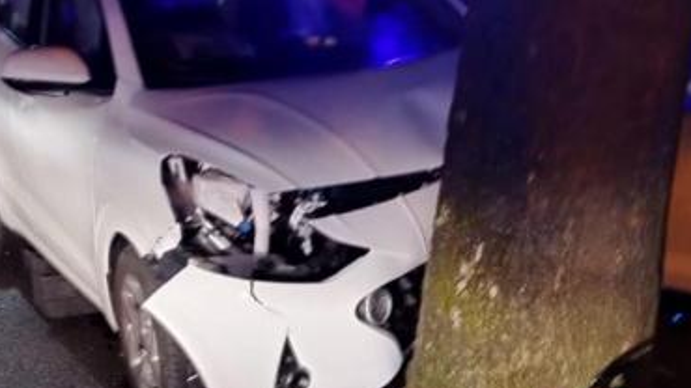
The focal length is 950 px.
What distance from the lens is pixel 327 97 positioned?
3.38 meters

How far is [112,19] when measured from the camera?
12.1 feet

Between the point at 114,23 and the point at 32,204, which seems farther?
the point at 32,204

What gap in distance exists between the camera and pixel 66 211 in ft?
12.9

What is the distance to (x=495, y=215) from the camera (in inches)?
97.0

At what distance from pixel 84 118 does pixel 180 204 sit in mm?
723

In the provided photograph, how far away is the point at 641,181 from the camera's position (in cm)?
238

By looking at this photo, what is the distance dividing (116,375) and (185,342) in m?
1.33

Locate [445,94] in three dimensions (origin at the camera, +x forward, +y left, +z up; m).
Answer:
(3.49, -0.37, 0.37)

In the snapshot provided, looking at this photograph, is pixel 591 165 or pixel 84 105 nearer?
pixel 591 165

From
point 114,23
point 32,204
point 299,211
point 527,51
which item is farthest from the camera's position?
point 32,204

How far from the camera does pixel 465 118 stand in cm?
248

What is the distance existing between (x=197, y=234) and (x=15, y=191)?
1890mm

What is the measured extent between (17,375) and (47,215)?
27.6 inches

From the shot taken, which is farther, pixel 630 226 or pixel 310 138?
pixel 310 138

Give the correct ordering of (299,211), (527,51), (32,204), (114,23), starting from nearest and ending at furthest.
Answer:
(527,51), (299,211), (114,23), (32,204)

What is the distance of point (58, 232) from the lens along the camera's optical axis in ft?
13.5

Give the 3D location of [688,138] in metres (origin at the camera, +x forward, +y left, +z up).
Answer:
(3.90, -1.44, 0.23)

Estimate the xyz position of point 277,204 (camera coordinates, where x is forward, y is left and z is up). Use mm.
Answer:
(2997, 210, -32)

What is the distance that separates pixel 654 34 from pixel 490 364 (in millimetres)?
994

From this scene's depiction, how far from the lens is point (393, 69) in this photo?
3698 mm

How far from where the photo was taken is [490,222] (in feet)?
8.14

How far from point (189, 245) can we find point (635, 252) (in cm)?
142
